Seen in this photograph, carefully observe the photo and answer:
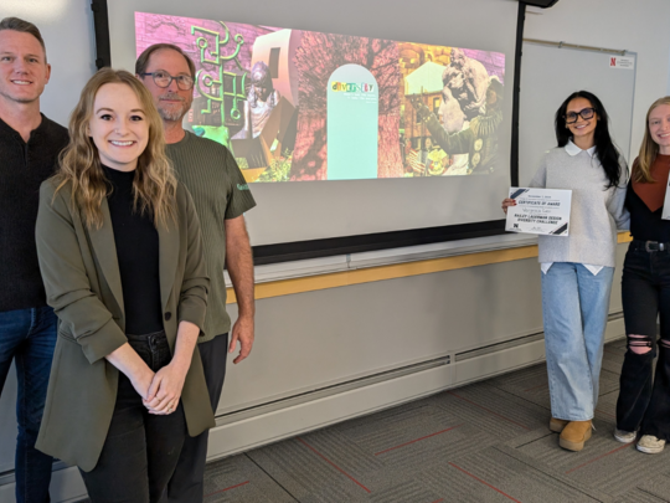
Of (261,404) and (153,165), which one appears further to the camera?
(261,404)

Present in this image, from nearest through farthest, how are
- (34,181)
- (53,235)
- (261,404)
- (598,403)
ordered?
(53,235)
(34,181)
(261,404)
(598,403)

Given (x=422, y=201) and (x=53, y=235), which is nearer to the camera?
(x=53, y=235)

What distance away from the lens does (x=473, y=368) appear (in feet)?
11.6

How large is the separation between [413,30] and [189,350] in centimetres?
216

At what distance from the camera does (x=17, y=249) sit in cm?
171

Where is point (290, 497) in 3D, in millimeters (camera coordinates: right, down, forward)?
(-179, 1002, 2384)

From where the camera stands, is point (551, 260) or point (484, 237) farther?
point (484, 237)

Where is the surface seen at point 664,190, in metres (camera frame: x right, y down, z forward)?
(1.48, -0.27, 2.63)

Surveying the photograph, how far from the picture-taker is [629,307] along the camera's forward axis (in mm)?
2732

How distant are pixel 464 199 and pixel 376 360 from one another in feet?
3.44

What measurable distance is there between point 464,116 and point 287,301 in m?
1.44

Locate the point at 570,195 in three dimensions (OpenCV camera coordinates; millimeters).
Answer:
(1070, -254, 2667)

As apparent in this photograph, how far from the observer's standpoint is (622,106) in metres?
4.08

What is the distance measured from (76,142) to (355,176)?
5.46ft

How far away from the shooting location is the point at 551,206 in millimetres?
2723

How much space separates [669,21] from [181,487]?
15.0ft

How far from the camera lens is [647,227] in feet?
8.74

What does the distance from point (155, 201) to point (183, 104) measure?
0.44 m

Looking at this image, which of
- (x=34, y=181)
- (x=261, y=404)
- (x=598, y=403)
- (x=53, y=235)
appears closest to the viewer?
(x=53, y=235)

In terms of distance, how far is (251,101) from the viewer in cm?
252

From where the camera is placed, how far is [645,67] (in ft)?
13.9

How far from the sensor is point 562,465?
2635 mm
